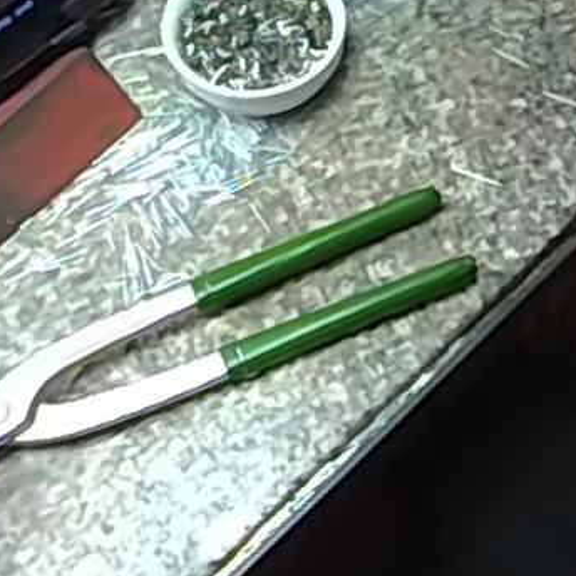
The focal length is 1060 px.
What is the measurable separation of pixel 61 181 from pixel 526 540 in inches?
11.50

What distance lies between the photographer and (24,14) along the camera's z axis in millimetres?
427

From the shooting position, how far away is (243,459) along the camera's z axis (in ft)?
1.246

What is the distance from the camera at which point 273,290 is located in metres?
0.405

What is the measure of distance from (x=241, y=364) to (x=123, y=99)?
0.424 ft

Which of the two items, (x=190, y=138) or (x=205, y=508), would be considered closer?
(x=205, y=508)

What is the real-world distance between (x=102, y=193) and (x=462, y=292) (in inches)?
5.83

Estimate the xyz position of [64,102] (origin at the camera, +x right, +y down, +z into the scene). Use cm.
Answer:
(-9.0, -7.5, 43.1)

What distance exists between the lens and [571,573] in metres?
0.534

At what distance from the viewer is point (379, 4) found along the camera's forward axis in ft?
1.496

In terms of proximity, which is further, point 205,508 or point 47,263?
point 47,263

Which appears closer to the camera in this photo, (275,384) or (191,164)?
(275,384)

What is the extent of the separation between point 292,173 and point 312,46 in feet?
0.176

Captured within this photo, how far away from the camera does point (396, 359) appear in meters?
0.389

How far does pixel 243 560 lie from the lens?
371mm

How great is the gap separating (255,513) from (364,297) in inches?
3.39

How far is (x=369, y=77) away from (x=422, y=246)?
0.083 m

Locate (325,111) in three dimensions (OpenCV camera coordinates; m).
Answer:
(0.016, -0.073, 0.436)

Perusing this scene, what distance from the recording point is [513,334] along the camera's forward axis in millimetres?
532

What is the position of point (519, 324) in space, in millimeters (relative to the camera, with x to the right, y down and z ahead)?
(117, 18, 531)

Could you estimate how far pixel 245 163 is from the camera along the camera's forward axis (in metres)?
0.428
